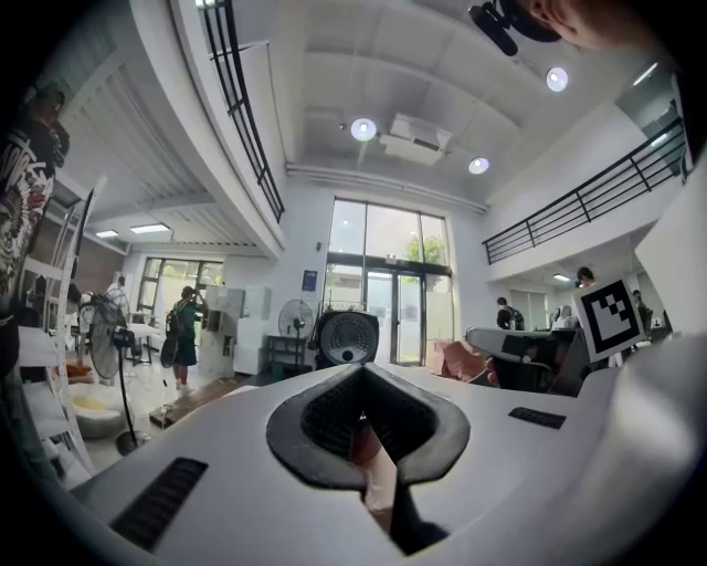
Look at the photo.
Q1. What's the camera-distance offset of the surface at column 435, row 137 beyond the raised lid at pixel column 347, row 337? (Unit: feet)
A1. 7.0

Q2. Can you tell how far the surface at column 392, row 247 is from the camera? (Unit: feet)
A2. 14.5

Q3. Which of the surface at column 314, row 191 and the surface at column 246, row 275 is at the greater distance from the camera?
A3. surface at column 314, row 191

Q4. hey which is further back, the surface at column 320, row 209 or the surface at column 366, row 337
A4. surface at column 320, row 209

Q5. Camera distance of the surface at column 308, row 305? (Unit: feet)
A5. 11.3

